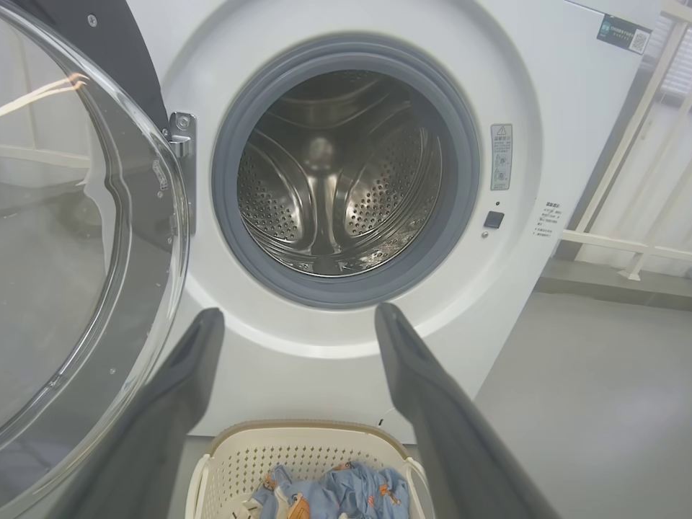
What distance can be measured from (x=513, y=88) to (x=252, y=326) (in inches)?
17.38

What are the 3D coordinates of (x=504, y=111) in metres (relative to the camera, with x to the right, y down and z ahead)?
(0.184, -0.172, 0.441)

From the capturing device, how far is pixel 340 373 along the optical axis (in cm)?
55.2

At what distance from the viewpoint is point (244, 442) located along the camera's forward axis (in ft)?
1.595

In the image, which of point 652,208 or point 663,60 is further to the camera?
point 652,208

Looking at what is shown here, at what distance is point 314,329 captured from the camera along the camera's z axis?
1.733 feet

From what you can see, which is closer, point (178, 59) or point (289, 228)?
point (178, 59)

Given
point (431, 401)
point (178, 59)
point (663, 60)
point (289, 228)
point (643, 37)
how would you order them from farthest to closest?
point (663, 60) → point (289, 228) → point (643, 37) → point (178, 59) → point (431, 401)

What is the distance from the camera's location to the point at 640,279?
1.678 metres

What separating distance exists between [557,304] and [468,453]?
1626 millimetres

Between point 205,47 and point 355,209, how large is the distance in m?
0.492

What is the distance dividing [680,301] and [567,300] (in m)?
0.587

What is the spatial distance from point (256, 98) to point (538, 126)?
325 millimetres

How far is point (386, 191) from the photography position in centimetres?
79.0

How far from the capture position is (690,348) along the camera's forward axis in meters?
1.354

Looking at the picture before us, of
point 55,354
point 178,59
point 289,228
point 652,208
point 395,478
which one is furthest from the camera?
point 652,208

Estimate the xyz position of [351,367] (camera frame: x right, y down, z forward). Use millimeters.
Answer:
(8, 169, 550)

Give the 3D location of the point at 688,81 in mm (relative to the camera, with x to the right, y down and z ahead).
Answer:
(1230, -643, 1366)

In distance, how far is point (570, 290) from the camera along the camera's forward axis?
62.03 inches

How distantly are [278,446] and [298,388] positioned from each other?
88mm

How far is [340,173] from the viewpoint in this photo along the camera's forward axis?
2.560ft

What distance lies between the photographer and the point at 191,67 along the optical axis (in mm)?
363

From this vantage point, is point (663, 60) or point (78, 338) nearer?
point (78, 338)
